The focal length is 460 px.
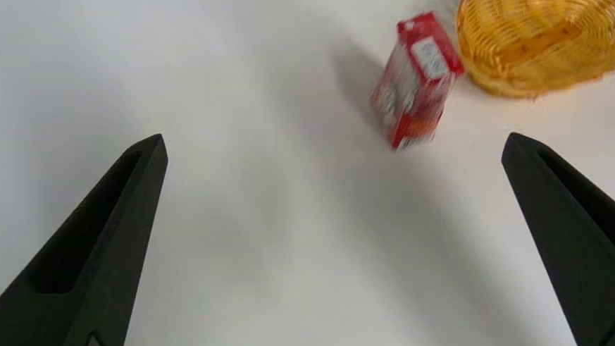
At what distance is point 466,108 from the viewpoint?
361 mm

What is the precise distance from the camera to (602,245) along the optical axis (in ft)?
0.27

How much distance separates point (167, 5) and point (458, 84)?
25.9 centimetres

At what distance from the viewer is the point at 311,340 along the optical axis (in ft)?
0.92

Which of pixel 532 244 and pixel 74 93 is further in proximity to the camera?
pixel 74 93

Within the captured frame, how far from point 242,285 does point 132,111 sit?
15.9 centimetres

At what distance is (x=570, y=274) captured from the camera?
93 mm

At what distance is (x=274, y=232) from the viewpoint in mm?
309

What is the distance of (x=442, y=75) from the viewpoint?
26.7 cm

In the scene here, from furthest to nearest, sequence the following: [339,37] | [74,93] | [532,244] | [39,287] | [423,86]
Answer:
[339,37], [74,93], [532,244], [423,86], [39,287]

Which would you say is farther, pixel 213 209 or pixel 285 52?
pixel 285 52

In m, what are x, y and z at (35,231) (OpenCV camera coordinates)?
(-0.181, 0.039, 0.301)

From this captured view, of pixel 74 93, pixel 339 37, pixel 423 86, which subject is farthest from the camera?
pixel 339 37

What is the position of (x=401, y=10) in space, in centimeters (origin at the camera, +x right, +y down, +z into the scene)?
(8.4, -14.5, 40.5)

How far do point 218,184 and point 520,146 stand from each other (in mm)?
239

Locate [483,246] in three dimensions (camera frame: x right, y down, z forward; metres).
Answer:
(0.120, 0.050, 0.310)

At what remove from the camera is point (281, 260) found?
0.30 metres

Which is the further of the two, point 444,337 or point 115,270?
point 444,337

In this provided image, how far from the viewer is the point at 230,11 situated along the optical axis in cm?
39.5

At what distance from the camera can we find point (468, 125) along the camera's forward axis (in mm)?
354

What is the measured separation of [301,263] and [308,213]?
0.04 m

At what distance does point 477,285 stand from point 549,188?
218 millimetres

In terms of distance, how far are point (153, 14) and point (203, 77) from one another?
0.273ft
